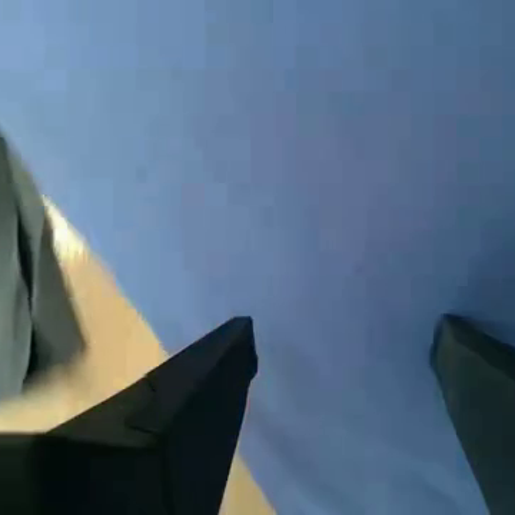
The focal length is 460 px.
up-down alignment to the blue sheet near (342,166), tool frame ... Up by 4 cm.
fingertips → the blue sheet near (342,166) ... 4 cm.
